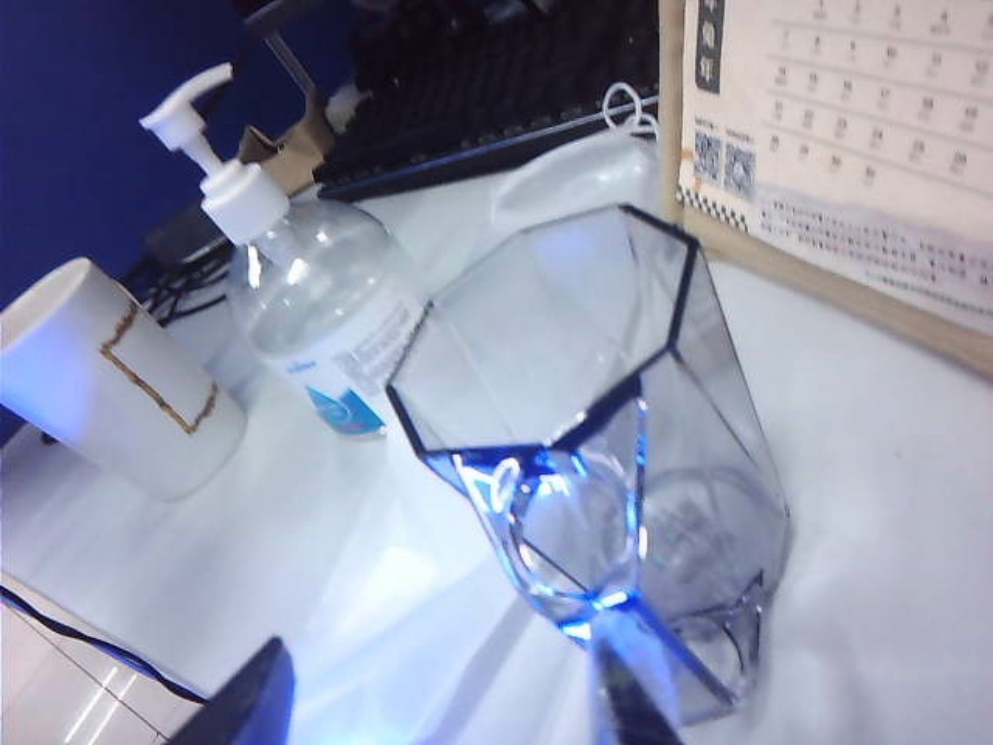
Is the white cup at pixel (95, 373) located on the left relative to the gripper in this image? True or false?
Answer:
True.
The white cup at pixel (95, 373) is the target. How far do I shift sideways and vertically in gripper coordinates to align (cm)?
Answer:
Move 19.2 cm left and 9.7 cm down.
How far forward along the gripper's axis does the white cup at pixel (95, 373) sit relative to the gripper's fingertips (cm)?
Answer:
22.2 cm along the approach axis.
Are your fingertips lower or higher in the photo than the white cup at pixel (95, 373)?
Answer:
The fingertips are lower in the photo.
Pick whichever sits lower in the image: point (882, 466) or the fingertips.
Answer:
The fingertips are lower in the image.
